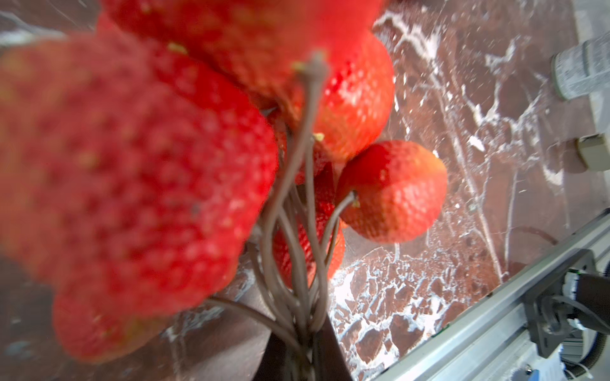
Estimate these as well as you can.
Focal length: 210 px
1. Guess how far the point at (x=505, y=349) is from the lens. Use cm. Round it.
around 23cm
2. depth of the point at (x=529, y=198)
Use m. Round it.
around 0.28m
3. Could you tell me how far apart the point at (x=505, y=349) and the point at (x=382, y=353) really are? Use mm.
around 176mm
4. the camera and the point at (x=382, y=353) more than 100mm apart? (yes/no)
yes
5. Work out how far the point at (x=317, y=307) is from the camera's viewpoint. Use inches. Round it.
around 3in
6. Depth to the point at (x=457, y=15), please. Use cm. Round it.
around 25cm
